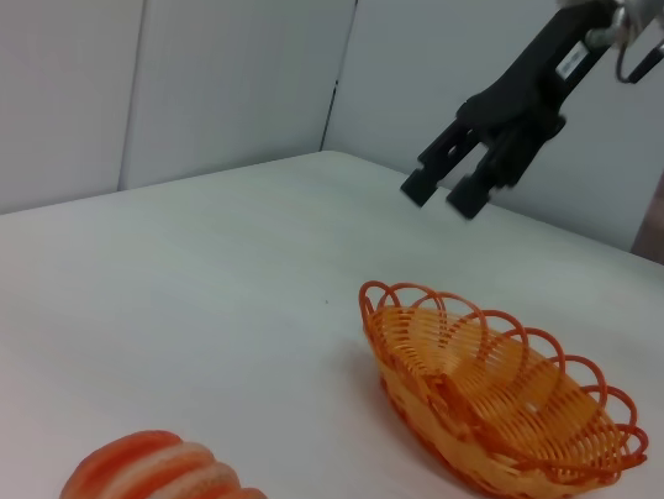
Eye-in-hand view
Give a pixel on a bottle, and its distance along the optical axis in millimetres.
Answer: Not in the image
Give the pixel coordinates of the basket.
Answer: (x=494, y=408)
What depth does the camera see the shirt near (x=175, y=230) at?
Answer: No shirt in view
